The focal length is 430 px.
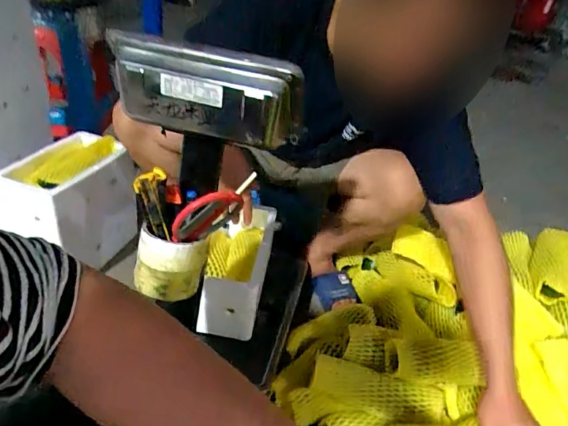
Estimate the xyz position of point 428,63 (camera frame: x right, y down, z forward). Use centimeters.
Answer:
(28.5, -29.5, 85.9)

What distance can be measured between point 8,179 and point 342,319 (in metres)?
0.78

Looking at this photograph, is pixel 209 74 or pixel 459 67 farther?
pixel 459 67

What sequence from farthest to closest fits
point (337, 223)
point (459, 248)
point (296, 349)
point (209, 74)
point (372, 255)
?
point (372, 255), point (337, 223), point (296, 349), point (459, 248), point (209, 74)

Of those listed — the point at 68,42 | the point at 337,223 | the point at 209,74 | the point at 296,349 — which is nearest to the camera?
the point at 209,74

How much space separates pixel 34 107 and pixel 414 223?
1006mm

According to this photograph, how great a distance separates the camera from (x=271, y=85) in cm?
49.7

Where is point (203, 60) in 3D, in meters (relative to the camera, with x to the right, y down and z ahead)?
(-0.095, -0.180, 0.504)

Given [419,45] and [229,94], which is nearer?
[229,94]

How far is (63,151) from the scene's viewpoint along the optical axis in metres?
1.03

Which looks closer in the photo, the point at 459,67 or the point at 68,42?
the point at 459,67

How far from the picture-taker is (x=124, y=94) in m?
0.55

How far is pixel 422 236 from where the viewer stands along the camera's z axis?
99.8 cm

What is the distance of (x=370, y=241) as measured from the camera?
1.14m

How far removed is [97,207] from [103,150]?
0.458ft

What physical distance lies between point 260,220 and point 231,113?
476mm

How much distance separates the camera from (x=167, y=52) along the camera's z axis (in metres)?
0.51

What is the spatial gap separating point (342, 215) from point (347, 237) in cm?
8.8

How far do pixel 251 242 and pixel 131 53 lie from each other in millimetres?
495

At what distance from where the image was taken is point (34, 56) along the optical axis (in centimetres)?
107.9

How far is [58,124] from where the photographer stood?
1.38 m

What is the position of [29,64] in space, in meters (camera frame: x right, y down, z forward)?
(-0.645, -0.375, 1.070)

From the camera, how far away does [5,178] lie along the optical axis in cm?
90.0
